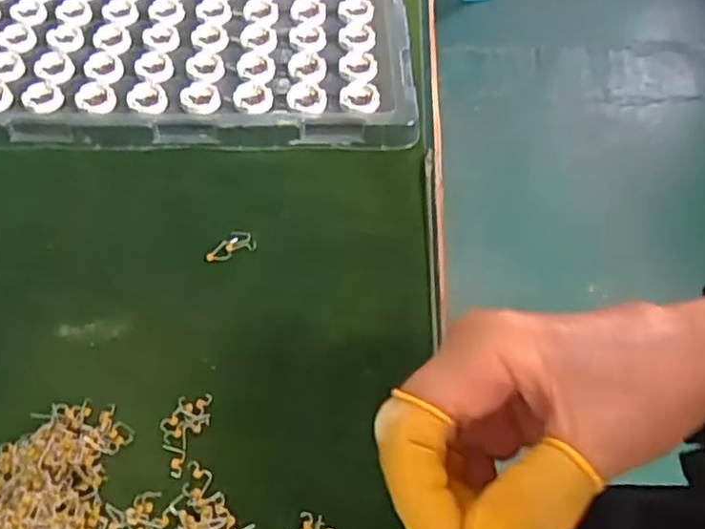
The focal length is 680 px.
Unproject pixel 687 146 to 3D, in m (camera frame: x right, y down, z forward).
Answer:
(0.684, -0.245, 1.472)

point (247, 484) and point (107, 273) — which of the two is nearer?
point (247, 484)

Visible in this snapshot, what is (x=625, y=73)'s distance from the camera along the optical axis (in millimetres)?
1478

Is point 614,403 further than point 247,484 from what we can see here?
No

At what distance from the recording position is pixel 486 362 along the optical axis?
8.77 inches

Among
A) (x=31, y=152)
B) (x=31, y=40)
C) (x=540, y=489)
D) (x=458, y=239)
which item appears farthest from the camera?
(x=458, y=239)

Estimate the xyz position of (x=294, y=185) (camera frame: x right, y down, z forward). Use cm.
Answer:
(-3.2, -4.3, 37.2)

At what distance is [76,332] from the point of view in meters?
0.32

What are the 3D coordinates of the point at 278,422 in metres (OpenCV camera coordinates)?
(-0.033, 0.068, 0.299)

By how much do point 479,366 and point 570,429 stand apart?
0.03 m

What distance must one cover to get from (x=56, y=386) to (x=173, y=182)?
126 millimetres

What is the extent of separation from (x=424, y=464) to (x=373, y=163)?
0.671 ft

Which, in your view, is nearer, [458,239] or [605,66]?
[458,239]

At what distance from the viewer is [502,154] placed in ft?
4.84

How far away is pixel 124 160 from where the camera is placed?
1.238ft

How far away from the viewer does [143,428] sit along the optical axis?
29.3 centimetres

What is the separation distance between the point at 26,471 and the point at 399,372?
15.9 cm

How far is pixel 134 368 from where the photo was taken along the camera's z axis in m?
0.31

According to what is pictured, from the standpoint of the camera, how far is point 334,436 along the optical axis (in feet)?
0.97

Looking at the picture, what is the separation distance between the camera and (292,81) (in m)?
0.40

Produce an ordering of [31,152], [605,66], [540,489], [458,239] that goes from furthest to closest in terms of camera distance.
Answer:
[605,66] > [458,239] > [31,152] > [540,489]

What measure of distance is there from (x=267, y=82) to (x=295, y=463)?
0.23 m

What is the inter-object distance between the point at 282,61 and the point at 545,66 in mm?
1192
